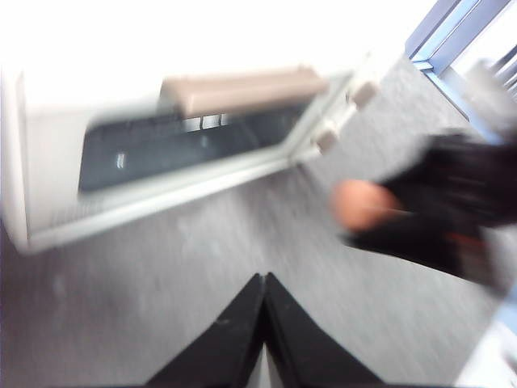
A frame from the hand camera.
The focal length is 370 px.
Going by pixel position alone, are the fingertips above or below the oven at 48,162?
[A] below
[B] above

A

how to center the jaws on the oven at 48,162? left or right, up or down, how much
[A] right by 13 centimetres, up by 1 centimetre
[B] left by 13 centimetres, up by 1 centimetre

B

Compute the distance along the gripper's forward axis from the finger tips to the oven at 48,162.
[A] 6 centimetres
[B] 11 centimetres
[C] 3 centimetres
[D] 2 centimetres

B

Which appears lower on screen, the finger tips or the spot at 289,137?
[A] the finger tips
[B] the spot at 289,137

A

